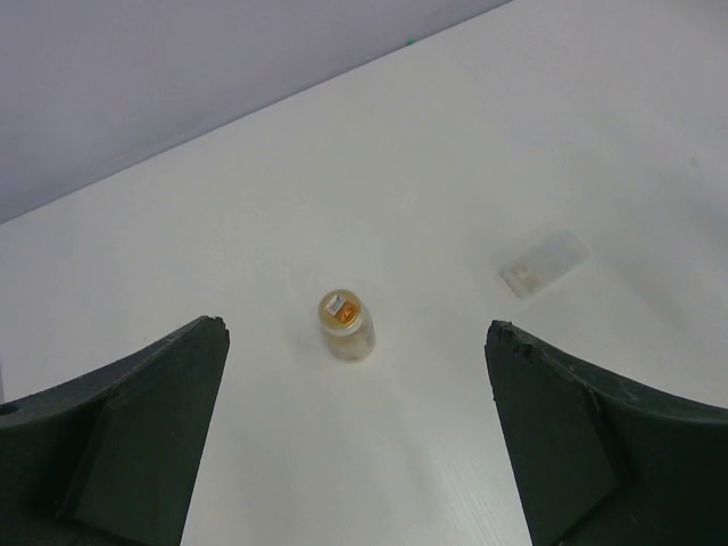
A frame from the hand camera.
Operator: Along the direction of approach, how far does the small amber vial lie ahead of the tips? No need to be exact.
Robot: 132 mm
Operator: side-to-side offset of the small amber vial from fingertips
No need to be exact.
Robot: 11 mm to the left
